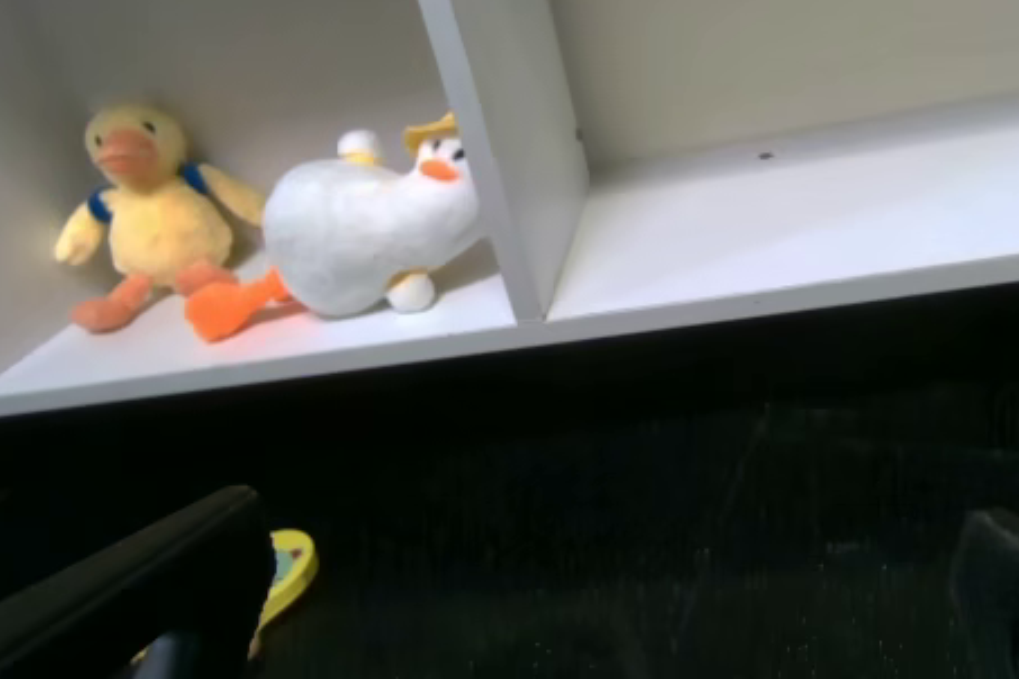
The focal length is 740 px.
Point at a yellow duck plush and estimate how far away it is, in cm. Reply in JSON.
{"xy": [158, 214], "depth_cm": 42.5}
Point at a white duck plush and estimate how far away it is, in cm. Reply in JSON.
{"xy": [367, 225], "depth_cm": 33.4}
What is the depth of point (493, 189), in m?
0.29
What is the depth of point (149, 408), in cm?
49.3
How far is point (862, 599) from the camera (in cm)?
27.0
